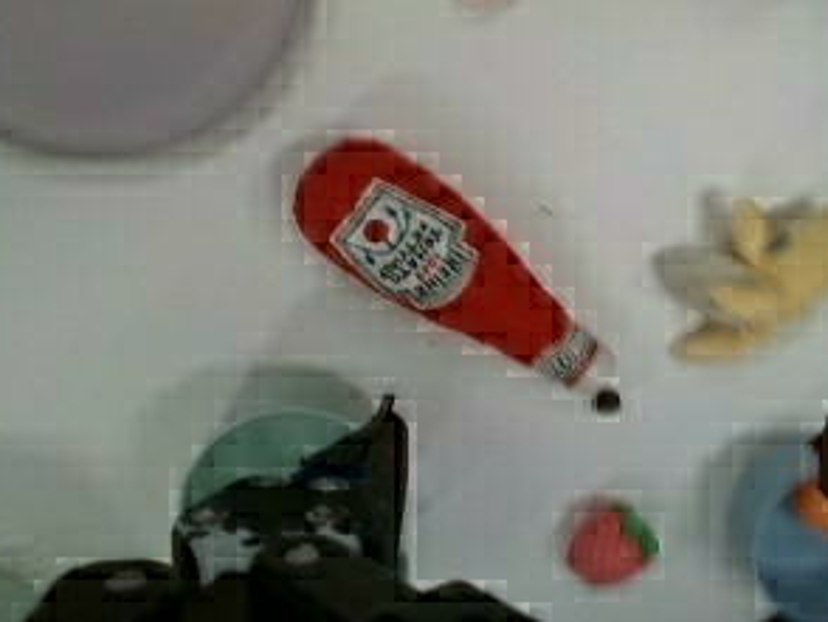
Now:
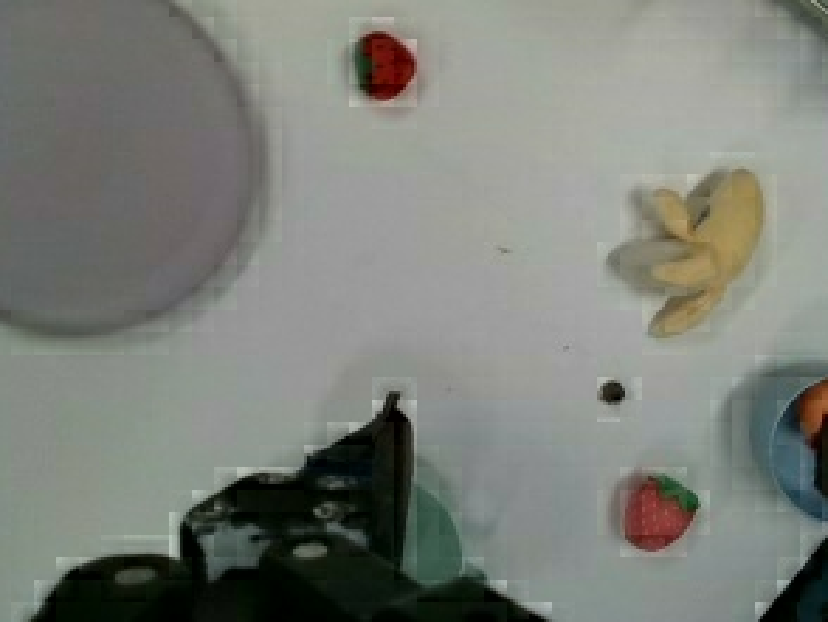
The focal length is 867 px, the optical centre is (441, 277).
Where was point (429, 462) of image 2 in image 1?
hidden
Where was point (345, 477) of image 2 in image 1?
on the gripper
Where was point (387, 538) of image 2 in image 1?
on the gripper
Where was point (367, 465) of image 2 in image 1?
on the gripper
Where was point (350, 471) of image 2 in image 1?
on the gripper
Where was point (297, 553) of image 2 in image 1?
on the gripper
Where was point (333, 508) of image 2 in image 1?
on the gripper
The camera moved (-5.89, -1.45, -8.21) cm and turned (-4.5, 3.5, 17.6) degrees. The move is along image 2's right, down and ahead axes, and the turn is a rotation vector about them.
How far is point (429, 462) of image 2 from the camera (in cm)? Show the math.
Same point in image 1: hidden, so can't triangulate
Estimated depth ≈ 55.0 cm
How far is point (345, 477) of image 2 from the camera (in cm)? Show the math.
Same point in image 1: it moves with the camera, so can't triangulate
Estimated depth ≈ 12.8 cm
